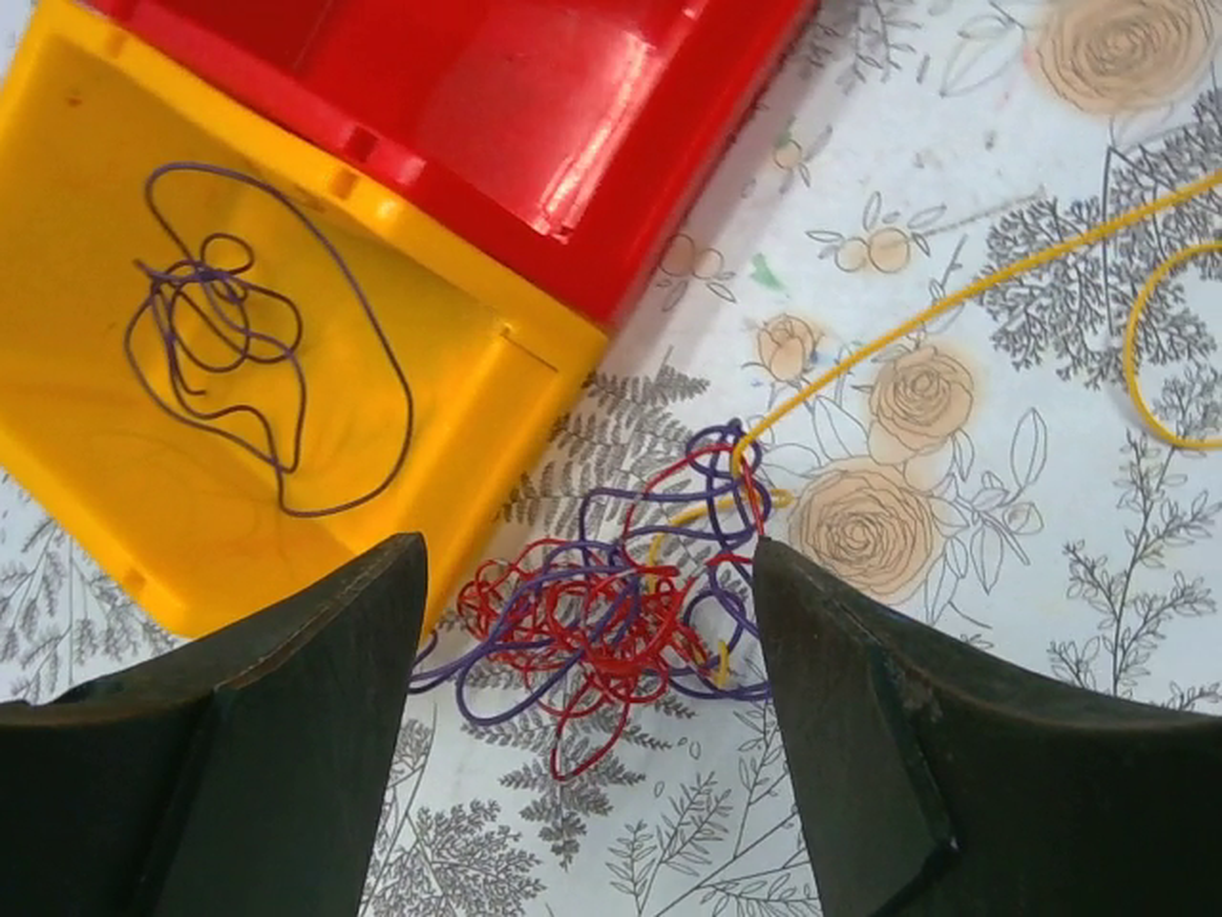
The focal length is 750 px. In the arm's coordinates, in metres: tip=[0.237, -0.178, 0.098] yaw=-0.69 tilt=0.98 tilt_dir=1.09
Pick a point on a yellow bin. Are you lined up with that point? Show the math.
Yellow bin: at (176, 511)
Going straight down, the gripper lands at: (671, 545)
Gap right in the picture ≈ -0.135 m
Gap up in the picture ≈ 0.009 m
Picture right, in the arm's axes = (cos(yaw), sin(yaw)) = (cos(-0.69), sin(-0.69)) = (0.771, -0.637)
Picture up, in the arm's axes = (-sin(yaw), cos(yaw)) = (0.637, 0.771)
Move = gap right × picture right + gap up × picture up = -0.135 × (0.771, -0.637) + 0.009 × (0.637, 0.771) = (-0.098, 0.093) m
New position = tip + move = (0.237, -0.178) + (-0.098, 0.093) = (0.139, -0.085) m
Length of the move = √((-0.098)² + 0.093²) = 0.135 m
Lined up (within 0.02 m)? 0.135 ≥ 0.02, so no
